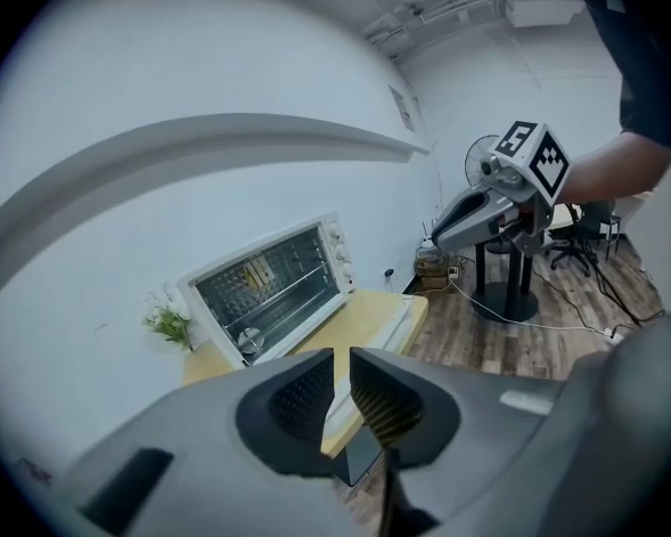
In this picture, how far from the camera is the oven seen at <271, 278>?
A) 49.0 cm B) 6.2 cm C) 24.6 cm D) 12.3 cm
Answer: A) 49.0 cm
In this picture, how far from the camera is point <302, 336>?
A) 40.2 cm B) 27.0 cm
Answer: A) 40.2 cm
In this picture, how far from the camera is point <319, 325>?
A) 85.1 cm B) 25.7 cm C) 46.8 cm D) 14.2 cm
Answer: C) 46.8 cm
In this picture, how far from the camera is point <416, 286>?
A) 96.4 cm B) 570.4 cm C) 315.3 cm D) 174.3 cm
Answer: D) 174.3 cm
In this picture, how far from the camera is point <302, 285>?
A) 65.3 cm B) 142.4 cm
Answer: A) 65.3 cm
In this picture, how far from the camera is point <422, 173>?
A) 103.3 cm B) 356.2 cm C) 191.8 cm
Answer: C) 191.8 cm
